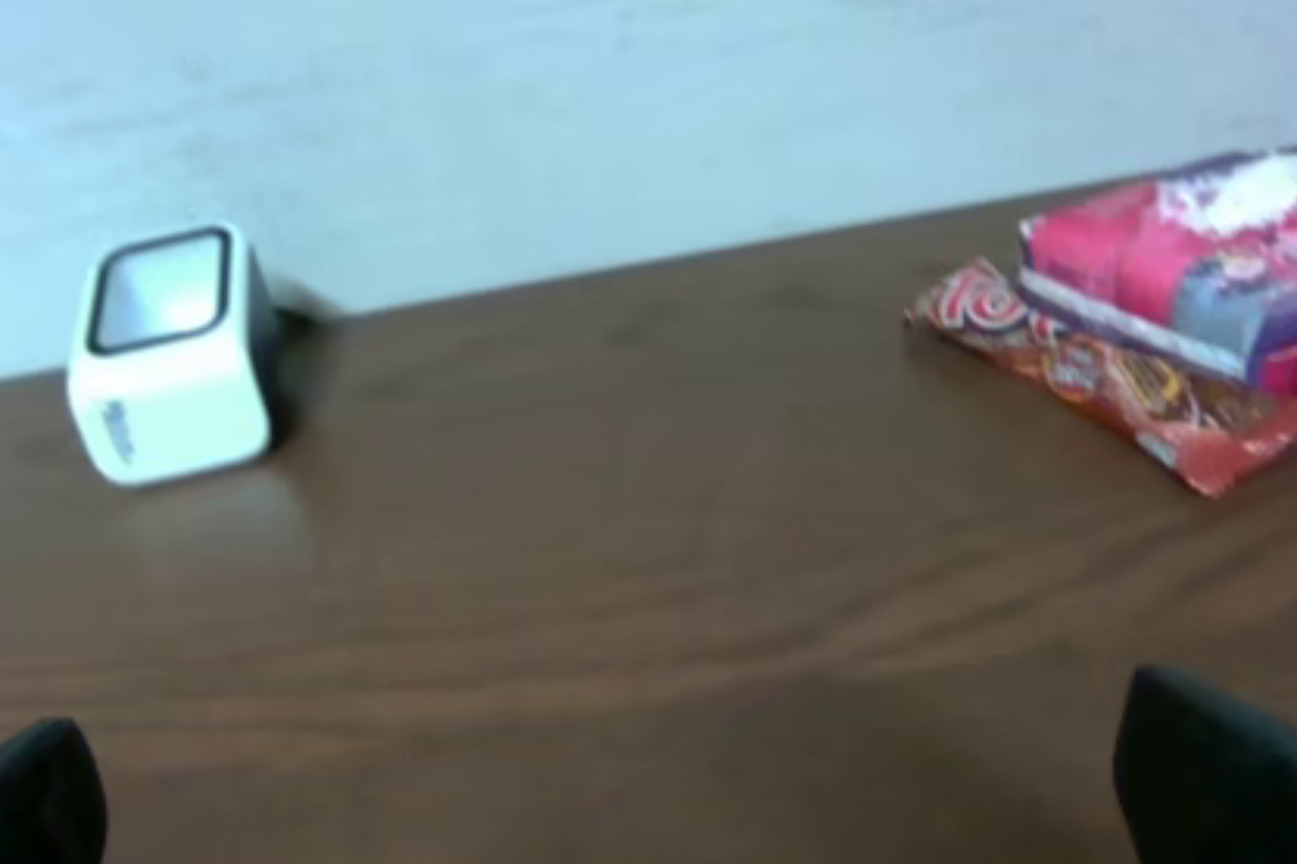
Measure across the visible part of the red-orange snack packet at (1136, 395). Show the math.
Physical size ≈ 15.9 cm
Opposite edges: (922, 303), (1274, 455)
Apparent size = √((1274 - 922)² + (455 - 303)²) = 383 px
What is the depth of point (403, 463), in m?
0.47
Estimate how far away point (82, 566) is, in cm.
44.8
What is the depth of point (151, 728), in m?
0.35
